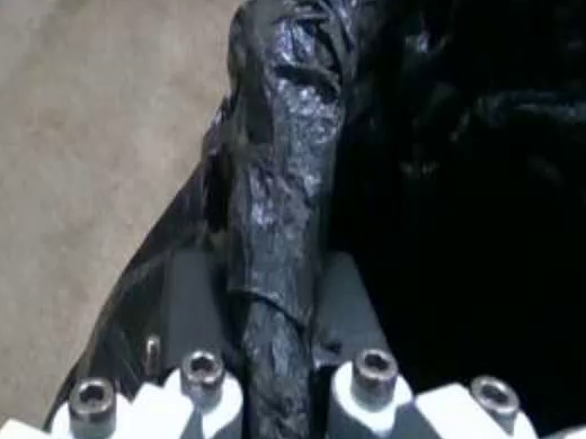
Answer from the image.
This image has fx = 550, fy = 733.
The distance from the surface at <453, 19> to the surface at <232, 248> is 4 inches.
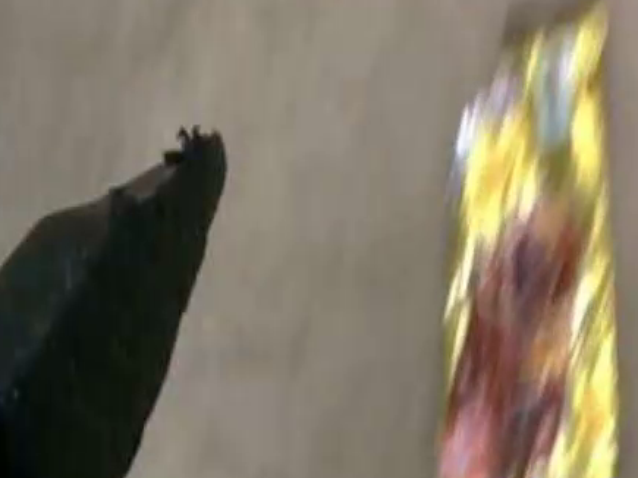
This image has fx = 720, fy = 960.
The distance from the surface at <493, 43> to the surface at <550, 112> is 2 inches.
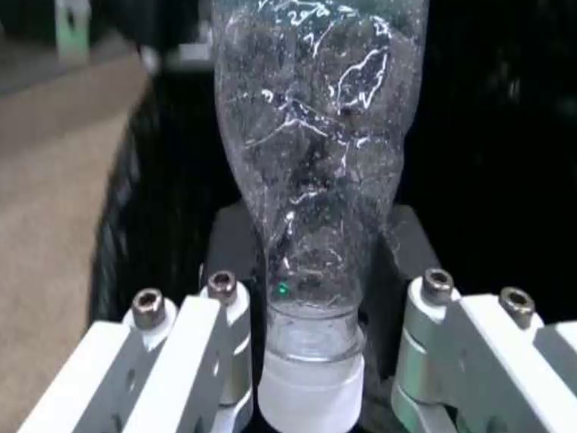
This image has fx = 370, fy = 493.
The distance from the surface at <160, 177> to the surface at <110, 266> is 2 inches.
